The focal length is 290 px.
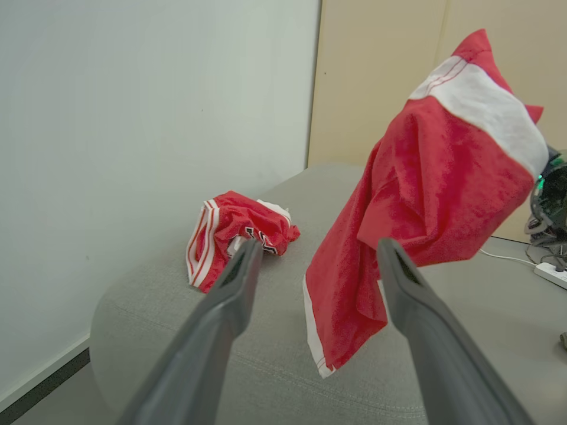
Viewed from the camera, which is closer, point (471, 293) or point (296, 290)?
point (296, 290)

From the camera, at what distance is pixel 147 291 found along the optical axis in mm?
447

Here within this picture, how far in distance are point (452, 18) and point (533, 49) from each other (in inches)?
12.14

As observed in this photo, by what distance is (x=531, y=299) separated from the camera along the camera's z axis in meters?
0.906

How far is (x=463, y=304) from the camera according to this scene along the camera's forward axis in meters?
0.895

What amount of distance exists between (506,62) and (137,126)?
4.049ft

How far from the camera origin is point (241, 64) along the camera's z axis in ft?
3.209

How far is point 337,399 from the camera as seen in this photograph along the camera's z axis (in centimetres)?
31.3

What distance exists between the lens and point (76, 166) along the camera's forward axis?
606 millimetres

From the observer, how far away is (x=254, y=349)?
0.362 metres

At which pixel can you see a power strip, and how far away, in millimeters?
[566, 278], 967 millimeters

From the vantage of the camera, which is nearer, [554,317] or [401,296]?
[401,296]

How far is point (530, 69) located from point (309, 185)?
940mm

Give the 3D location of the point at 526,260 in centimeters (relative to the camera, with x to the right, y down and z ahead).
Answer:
(106.3, 20.6, 112.7)

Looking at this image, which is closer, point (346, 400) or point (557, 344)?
point (346, 400)

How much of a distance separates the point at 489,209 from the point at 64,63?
70.1cm

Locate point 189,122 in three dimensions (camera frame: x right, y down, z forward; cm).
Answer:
(-26.1, -25.4, 84.8)

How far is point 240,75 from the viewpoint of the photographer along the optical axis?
99.0 cm

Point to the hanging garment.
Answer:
(435, 176)
